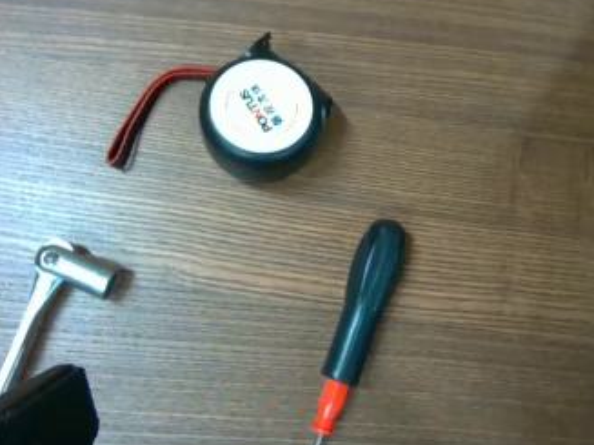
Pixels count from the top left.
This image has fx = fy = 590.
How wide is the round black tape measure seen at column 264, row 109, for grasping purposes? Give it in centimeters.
Around 5.3 centimeters across.

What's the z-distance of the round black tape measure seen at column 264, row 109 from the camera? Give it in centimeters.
The camera is 25.6 centimeters from the round black tape measure seen at column 264, row 109.

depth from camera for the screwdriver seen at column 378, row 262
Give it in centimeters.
Approximately 26.8 centimeters.

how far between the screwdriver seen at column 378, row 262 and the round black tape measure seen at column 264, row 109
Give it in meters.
My estimate is 0.085 meters.

